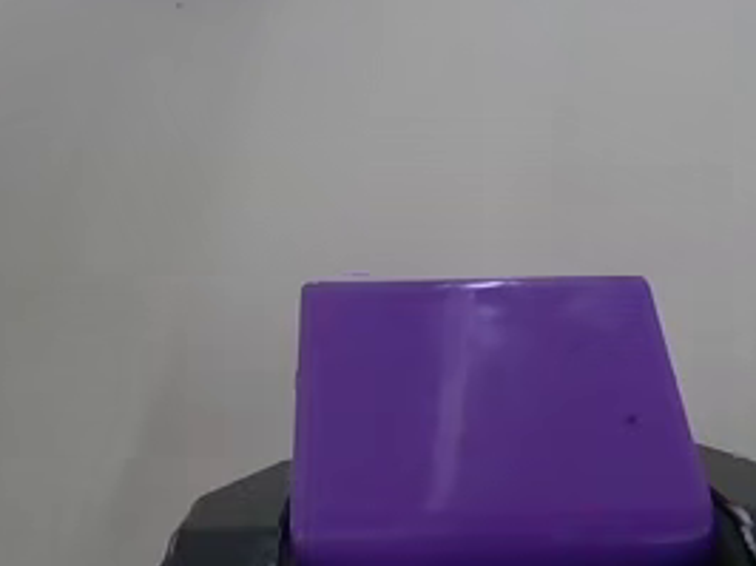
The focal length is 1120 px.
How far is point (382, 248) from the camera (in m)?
0.13
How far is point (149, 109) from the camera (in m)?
0.15
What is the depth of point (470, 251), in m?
0.13
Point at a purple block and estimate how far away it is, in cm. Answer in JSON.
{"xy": [498, 499], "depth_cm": 7.8}
